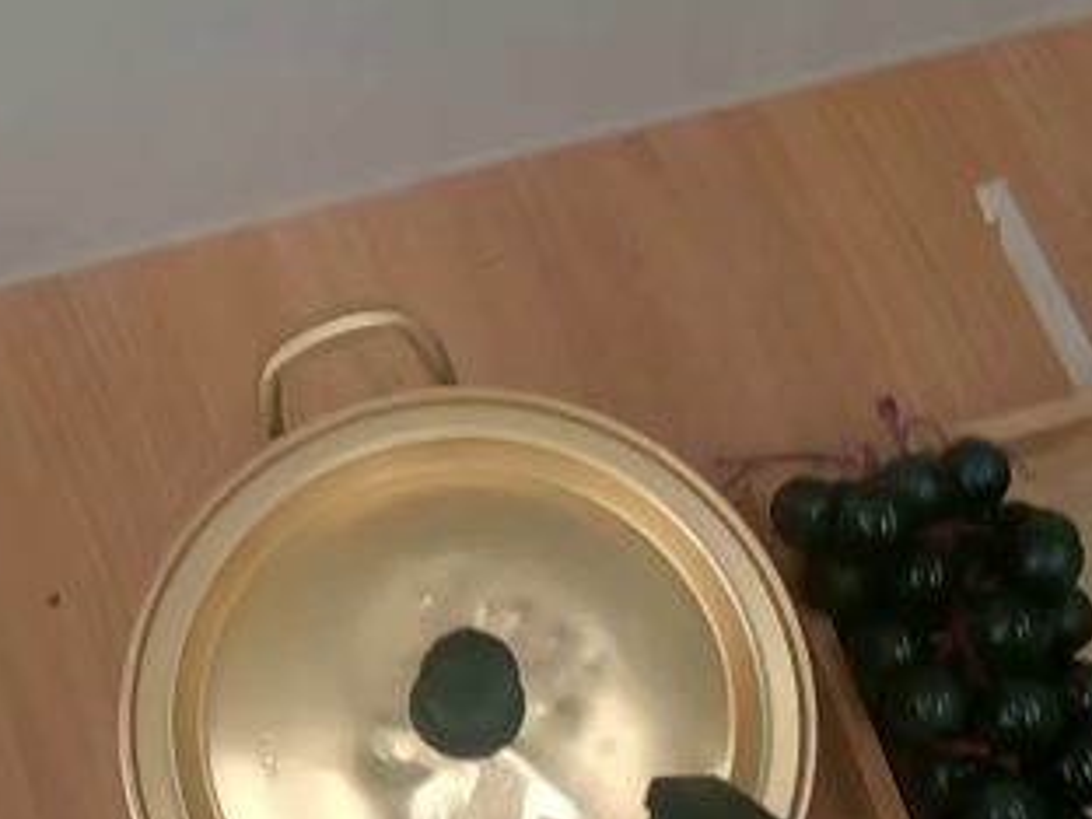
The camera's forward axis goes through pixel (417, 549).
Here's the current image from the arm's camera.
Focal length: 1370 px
Operator: in camera coordinates (x right, y down, z forward), what is the position of the small black knob? use inches.
Robot: (0.4, 1.4, 12.2)
Operator: x, y, z in inches of the lid relative to the camera (x right, y down, z forward)?
Robot: (0.5, 0.6, 13.4)
